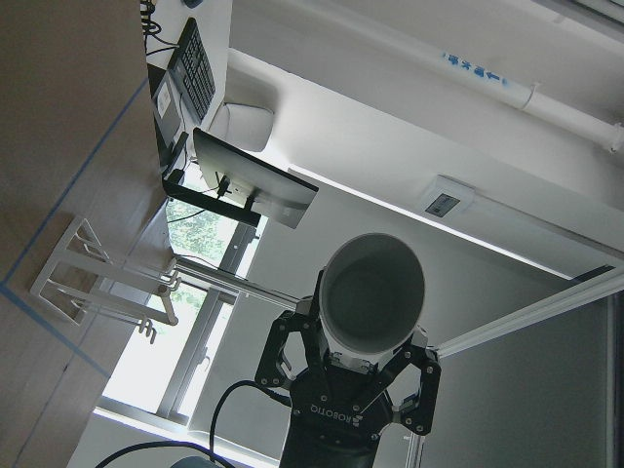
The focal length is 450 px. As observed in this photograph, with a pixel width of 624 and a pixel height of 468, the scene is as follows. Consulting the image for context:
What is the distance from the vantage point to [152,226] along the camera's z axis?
3.671ft

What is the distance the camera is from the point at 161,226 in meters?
1.188

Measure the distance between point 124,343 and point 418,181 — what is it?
197.7cm

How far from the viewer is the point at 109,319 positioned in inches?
41.79

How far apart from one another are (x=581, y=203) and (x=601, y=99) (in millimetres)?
656

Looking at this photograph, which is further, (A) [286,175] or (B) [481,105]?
(B) [481,105]

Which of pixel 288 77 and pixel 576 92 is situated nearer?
pixel 288 77

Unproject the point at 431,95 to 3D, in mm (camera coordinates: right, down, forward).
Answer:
(634, -755, 2417)

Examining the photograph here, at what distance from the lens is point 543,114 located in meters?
2.439

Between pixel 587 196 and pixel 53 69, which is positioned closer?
pixel 53 69

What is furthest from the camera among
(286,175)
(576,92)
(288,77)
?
(576,92)

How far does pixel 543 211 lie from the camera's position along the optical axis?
8.685 feet

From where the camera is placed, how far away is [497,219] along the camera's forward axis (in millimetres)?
2770

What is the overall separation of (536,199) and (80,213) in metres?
2.485

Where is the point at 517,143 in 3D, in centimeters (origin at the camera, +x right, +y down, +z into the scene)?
(110.2, -50.0, 243.9)

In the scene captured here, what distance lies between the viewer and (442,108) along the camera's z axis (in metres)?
2.406

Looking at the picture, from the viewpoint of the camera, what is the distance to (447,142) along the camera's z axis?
2.393m

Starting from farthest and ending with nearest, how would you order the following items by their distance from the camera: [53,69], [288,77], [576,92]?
[576,92]
[288,77]
[53,69]

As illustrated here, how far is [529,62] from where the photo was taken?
2562 mm

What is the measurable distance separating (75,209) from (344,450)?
1.762 feet

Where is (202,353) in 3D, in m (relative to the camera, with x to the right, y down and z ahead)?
(-0.643, 0.682, 2.648)

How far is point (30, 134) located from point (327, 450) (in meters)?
0.462

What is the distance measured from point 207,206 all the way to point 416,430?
3.263 feet
